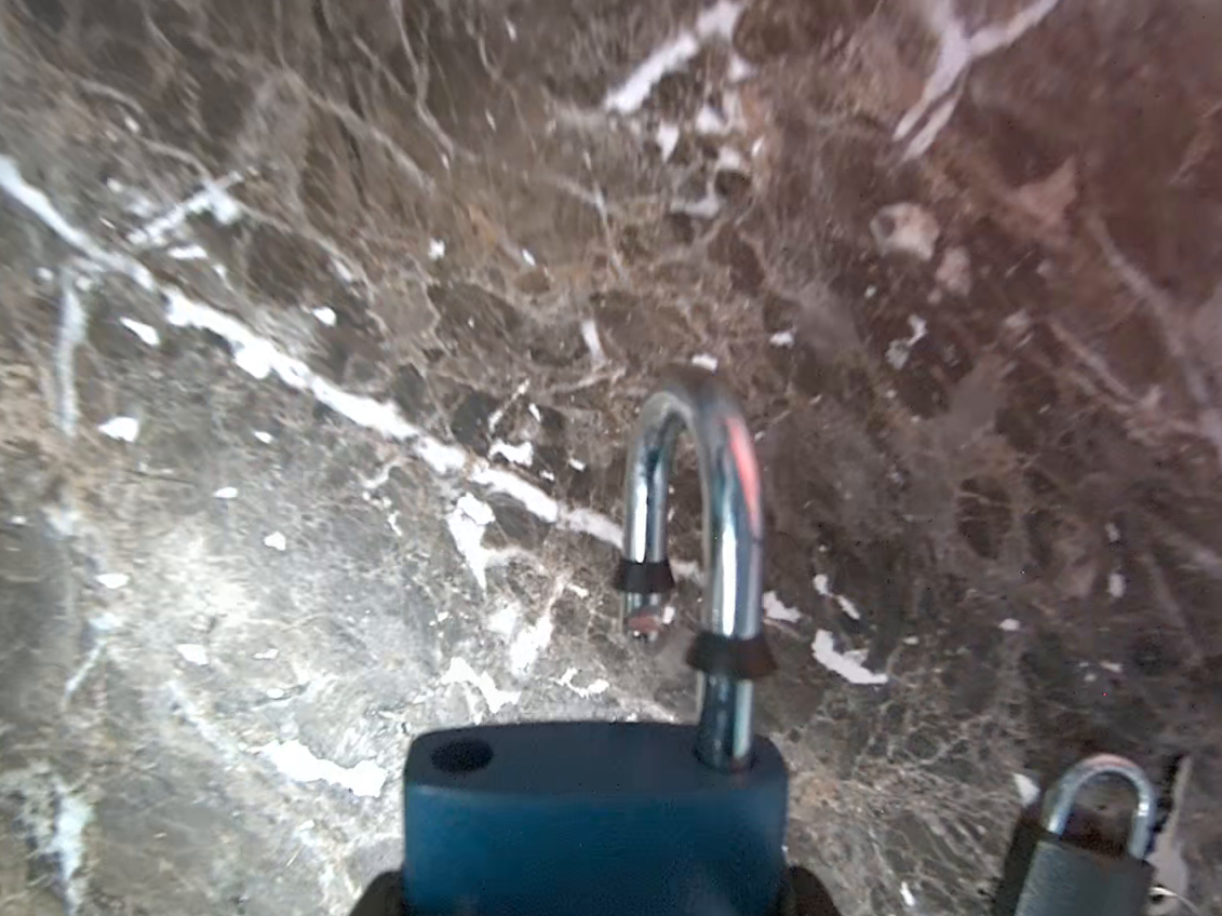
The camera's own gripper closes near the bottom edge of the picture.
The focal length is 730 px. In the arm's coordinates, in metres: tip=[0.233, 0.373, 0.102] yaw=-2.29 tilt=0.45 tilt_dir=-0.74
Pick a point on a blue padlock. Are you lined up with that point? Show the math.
Blue padlock: pixel (585, 823)
Where the gripper would land: (574, 910)
Offset right in the picture ≈ 0.000 m
Offset up in the picture ≈ 0.018 m
Picture right, in the arm's axes = (cos(yaw), sin(yaw)) = (cos(-2.29), sin(-2.29)) = (-0.659, -0.752)
Picture up, in the arm's axes = (-sin(yaw), cos(yaw)) = (0.752, -0.659)
Move = offset right × picture right + offset up × picture up = 0.000 × (-0.659, -0.752) + 0.018 × (0.752, -0.659) = (0.014, -0.012) m
Target = tip + move = (0.233, 0.373) + (0.014, -0.012) = (0.247, 0.361) m
Distance to move = √(0.014² + (-0.012)²) = 0.018 m
Lined up (within 0.02 m)? 0.018 < 0.02, so yes
